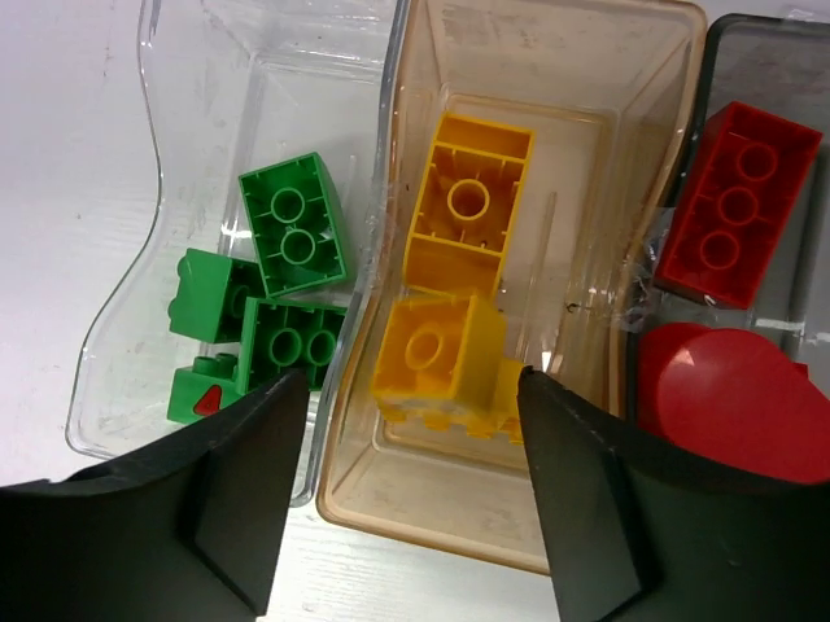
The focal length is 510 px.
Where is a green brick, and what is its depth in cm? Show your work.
Location: (292, 204)
Endpoints: (281, 163), (312, 287)
Size in the image = √((312 − 281)² + (287 − 163)²) = 128 px
Actual size ≈ 4.7 cm
Distance = focal length × actual size ÷ size in the image = 510 × 4.7 ÷ 128 = 18.7 cm
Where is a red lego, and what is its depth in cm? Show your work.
Location: (754, 161)
Endpoints: (701, 299), (770, 115)
Size in the image = √((770 − 701)² + (299 − 115)²) = 197 px
Actual size ≈ 6.2 cm
Distance = focal length × actual size ÷ size in the image = 510 × 6.2 ÷ 197 = 16.1 cm
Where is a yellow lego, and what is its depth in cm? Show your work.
Location: (476, 165)
Endpoints: (419, 196), (512, 220)
Size in the image = √((512 − 419)² + (220 − 196)²) = 96 px
Actual size ≈ 3.1 cm
Distance = focal length × actual size ÷ size in the image = 510 × 3.1 ÷ 96 = 16.5 cm
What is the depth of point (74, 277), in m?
0.22
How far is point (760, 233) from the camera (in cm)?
16.9
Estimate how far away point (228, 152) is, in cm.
21.6
